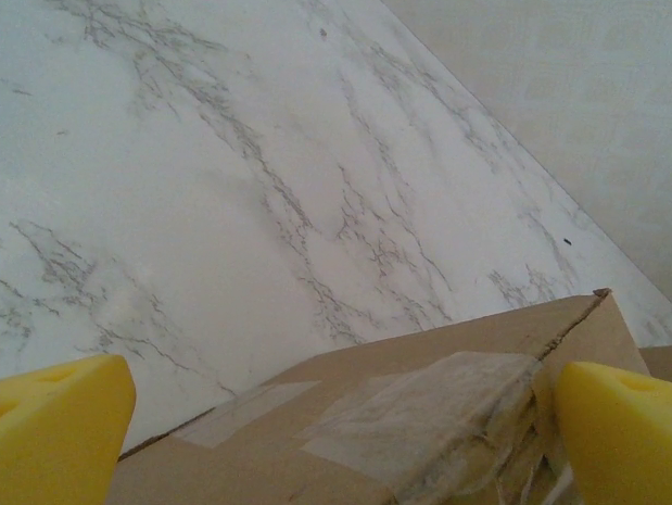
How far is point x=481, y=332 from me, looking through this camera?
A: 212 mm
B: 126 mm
B
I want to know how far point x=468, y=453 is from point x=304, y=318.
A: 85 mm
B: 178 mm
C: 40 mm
B
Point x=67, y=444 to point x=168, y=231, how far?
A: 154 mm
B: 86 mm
A
